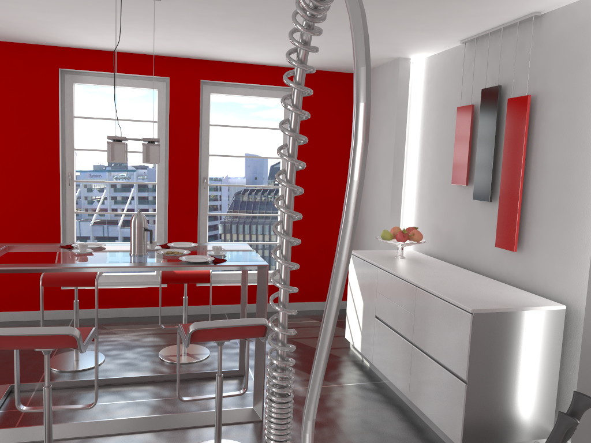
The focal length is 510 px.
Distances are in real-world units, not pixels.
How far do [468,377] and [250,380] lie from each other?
166cm

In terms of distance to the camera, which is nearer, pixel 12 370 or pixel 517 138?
pixel 517 138

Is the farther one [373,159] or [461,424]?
[373,159]

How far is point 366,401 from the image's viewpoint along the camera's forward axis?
11.6 feet

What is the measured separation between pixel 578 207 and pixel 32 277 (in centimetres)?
464

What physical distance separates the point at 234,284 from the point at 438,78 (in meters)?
2.89

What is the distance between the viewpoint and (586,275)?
112 inches

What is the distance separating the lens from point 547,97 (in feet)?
10.3

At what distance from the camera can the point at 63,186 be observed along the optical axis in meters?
5.01

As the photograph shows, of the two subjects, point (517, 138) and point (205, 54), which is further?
point (205, 54)

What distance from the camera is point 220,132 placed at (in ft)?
17.5

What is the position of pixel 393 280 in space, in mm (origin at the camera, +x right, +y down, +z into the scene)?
(696, 414, 3620)

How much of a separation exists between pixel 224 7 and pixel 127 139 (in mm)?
1078

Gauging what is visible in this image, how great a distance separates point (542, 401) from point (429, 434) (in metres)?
0.68

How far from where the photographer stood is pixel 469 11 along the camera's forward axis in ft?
10.5

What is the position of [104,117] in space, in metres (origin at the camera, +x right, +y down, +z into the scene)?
(-1.87, -1.02, 5.03)

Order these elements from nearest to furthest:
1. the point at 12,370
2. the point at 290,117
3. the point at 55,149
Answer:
the point at 290,117, the point at 12,370, the point at 55,149

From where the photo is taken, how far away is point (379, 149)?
5010 millimetres

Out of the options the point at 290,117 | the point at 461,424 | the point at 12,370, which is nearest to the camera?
the point at 290,117

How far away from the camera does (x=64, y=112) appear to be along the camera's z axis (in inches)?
194

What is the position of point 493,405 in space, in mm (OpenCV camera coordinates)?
(1099, 1019, 2837)

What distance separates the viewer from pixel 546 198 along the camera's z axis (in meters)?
3.13

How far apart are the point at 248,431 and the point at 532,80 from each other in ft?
9.24
